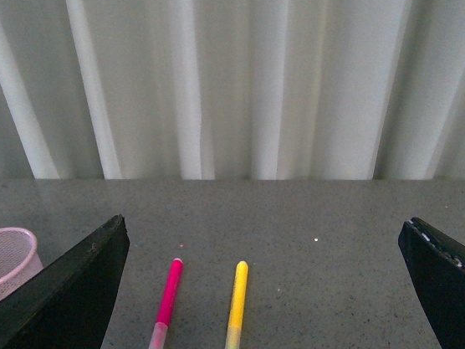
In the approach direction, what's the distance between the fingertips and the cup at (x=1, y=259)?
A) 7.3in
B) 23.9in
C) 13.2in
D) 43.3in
A
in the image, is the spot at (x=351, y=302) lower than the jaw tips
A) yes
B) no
A
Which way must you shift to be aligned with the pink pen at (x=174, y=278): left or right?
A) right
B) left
B
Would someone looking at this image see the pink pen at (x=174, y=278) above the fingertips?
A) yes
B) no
B
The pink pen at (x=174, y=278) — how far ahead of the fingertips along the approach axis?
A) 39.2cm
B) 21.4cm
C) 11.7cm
B
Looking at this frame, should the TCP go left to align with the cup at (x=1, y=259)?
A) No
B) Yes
B
